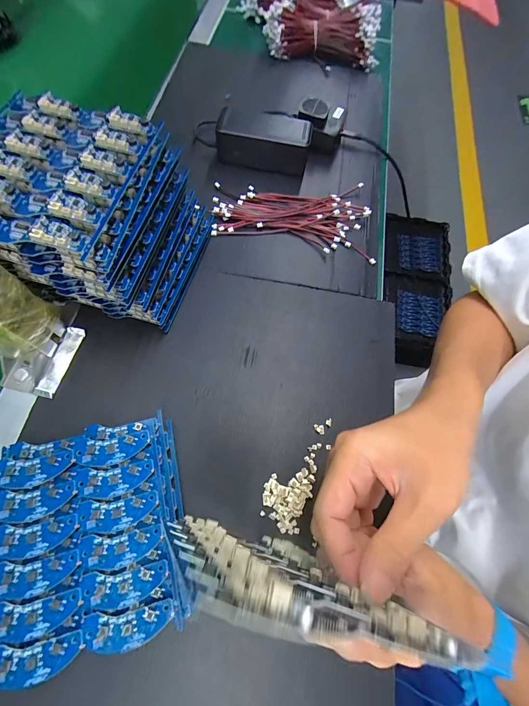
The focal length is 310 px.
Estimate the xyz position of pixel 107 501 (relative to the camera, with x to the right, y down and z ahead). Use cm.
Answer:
(-13.1, 12.5, 26.2)

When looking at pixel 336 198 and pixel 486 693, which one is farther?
pixel 336 198

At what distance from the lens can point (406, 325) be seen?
1036mm

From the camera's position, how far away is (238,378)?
1.119 feet

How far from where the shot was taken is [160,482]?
274mm

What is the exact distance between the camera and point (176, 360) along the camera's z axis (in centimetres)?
34.6

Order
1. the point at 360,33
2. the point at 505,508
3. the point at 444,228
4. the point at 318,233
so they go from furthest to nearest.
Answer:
1. the point at 444,228
2. the point at 360,33
3. the point at 318,233
4. the point at 505,508

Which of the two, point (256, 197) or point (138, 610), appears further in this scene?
point (256, 197)

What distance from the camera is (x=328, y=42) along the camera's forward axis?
0.537 metres

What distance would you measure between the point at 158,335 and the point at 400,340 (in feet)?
2.823

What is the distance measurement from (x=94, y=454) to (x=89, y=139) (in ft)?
0.876

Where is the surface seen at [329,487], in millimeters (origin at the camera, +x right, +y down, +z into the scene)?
(37, 77, 178)

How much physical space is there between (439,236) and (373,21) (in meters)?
0.780

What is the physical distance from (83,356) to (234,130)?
343mm

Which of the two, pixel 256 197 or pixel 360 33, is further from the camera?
pixel 360 33

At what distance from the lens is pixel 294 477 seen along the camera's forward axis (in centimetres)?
29.9

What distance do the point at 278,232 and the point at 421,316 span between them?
818 millimetres

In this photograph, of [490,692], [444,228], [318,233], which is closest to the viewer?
[490,692]

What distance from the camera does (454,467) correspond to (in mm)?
169

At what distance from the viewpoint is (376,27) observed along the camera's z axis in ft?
1.731

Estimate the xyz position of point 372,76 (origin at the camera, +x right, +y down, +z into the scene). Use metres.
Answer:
(0.190, -0.489, 0.552)

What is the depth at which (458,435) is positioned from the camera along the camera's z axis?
177 mm

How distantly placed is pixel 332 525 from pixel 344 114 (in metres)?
0.534
